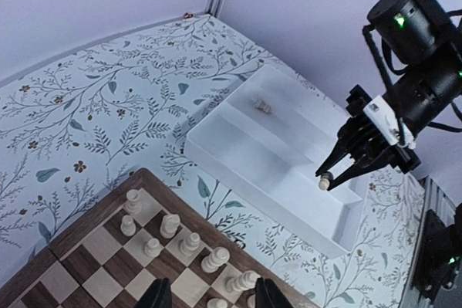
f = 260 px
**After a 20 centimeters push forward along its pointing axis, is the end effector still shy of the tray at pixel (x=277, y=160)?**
yep

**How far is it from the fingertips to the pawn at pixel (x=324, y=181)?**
8.4 inches

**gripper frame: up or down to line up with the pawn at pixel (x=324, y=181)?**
down

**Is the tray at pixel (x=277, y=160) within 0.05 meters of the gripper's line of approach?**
nope

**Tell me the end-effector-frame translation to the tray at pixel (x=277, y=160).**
right 3.8 inches, down 3.4 inches, forward 11.3 inches

